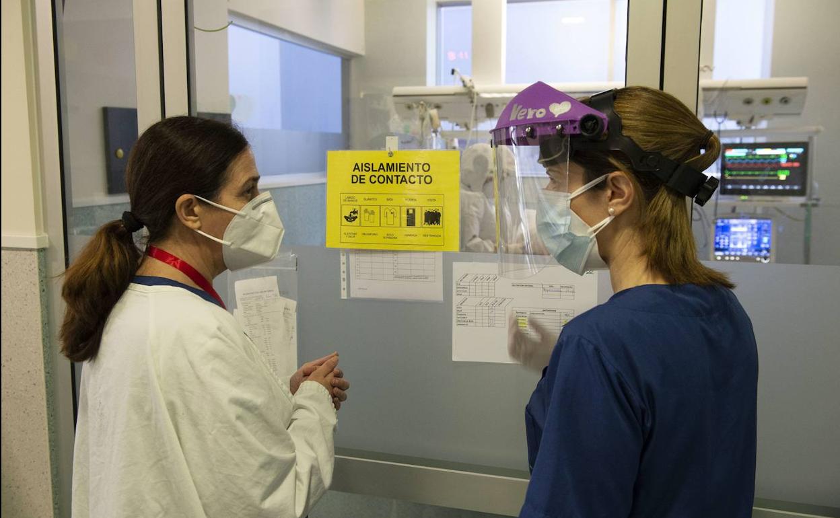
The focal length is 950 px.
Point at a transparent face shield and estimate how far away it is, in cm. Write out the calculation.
Position in the image: (529, 200)
Edge pixels: (522, 277), (532, 131)
Apparent size = sqrt((532 - 522)**2 + (277 - 131)**2) = 146 px
Actual size ~ 20.6 cm
Depth = focal length * actual size / apparent size = 950 * 20.6 / 146 = 134.0 cm
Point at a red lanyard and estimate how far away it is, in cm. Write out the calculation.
Position in the image: (185, 270)
Edge pixels: (149, 246), (227, 308)
Apparent size = sqrt((227 - 149)**2 + (308 - 246)**2) = 100 px
Actual size ~ 13.8 cm
Depth = focal length * actual size / apparent size = 950 * 13.8 / 100 = 131.1 cm
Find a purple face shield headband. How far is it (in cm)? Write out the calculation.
Position in the image: (588, 135)
Edge pixels: (507, 105), (715, 183)
Apparent size = sqrt((715 - 507)**2 + (183 - 105)**2) = 222 px
Actual size ~ 28.2 cm
Depth = focal length * actual size / apparent size = 950 * 28.2 / 222 = 120.7 cm
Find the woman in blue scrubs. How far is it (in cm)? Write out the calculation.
Position in the image: (647, 339)
Edge pixels: (634, 87), (647, 517)
Apparent size = sqrt((647 - 634)**2 + (517 - 87)**2) = 430 px
Actual size ~ 51.9 cm
Depth = focal length * actual size / apparent size = 950 * 51.9 / 430 = 114.7 cm
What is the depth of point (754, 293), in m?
1.528
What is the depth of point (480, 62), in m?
1.625
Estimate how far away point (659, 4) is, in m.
1.509
